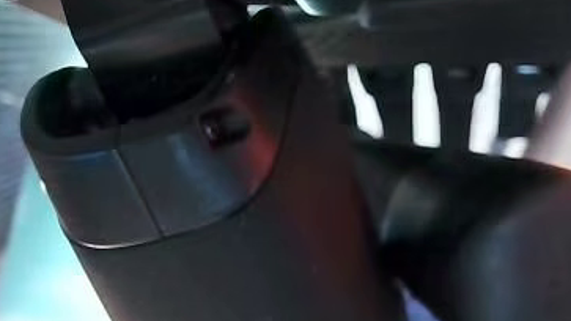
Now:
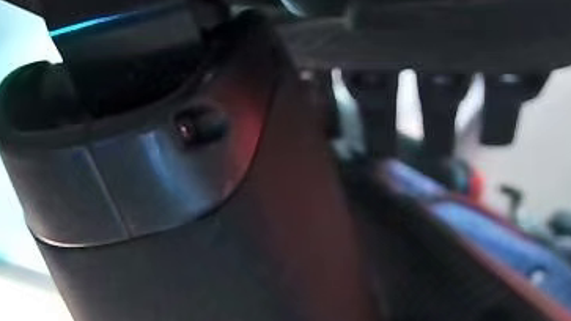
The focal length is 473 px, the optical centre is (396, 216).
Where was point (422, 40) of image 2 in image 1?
on the gripper
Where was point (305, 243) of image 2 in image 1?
moved
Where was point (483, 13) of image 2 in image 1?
on the gripper
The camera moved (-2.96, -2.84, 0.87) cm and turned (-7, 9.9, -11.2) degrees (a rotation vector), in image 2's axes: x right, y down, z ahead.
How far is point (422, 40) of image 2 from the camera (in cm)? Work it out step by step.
In image 1: it moves with the camera, so can't triangulate
Estimated depth ≈ 6.8 cm
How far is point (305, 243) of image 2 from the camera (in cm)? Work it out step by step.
In image 1: it moved, so can't triangulate
Estimated depth ≈ 6.5 cm
